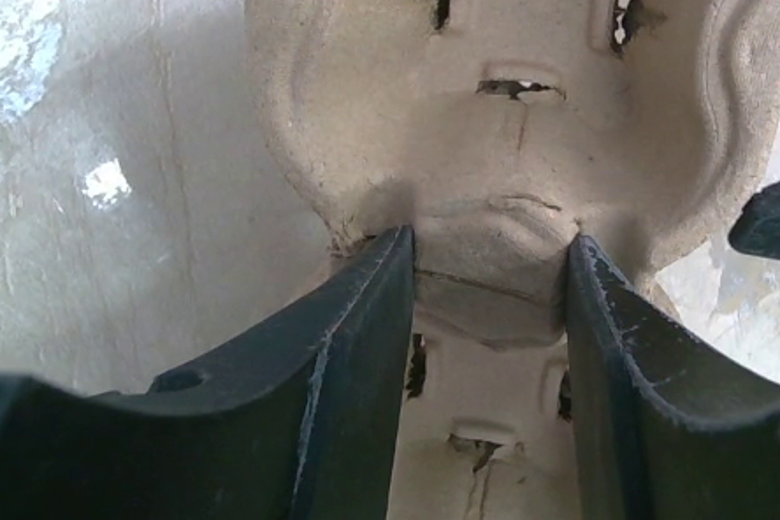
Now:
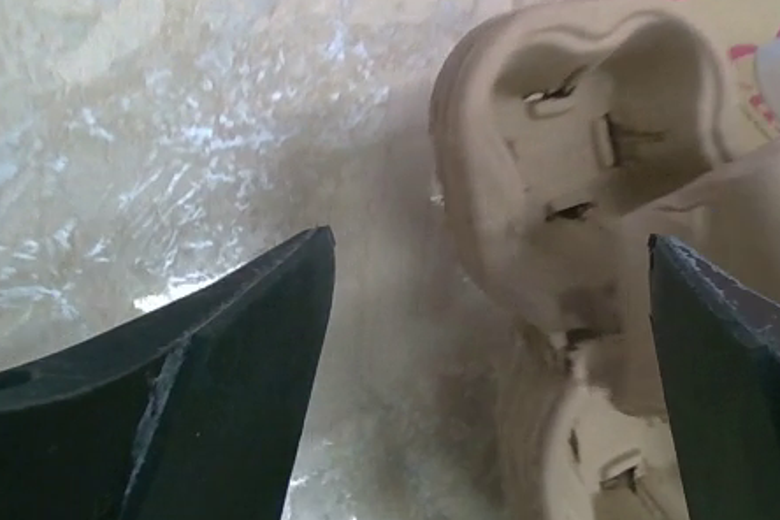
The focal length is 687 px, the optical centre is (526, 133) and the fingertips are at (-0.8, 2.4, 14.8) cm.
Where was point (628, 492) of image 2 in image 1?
[471, 464]
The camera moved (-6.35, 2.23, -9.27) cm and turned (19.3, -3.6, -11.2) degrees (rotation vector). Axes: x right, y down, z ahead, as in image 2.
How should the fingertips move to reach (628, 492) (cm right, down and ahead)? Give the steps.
Same point in image 1: (471, 464)
Lens distortion: small
Corrected for the turn = (471, 464) rotated by (-19.3, 3.6, 11.2) degrees = (399, 795)
Disparity in y = 795 − 492 = 303 px
Pixels from centre = 795 − 133 = 662 px
Depth = (focal length × move down − pixels from centre × move ahead) ÷ disparity = (687 × 2.23 − 662 × (-9.27)) ÷ 303 = (1532.01 − (-6136.74)) ÷ 303 = 7668.75 ÷ 303 = 25.3 cm
Right of the camera ≈ 3.8 cm
Down from the camera ≈ 13.4 cm
Offset = (right, down, depth) − fingertips = (3.8, 13.4, 25.3) − (-0.8, 2.4, 14.8) = (4.6, 11.0, 10.5) cm
Between the fingers? no
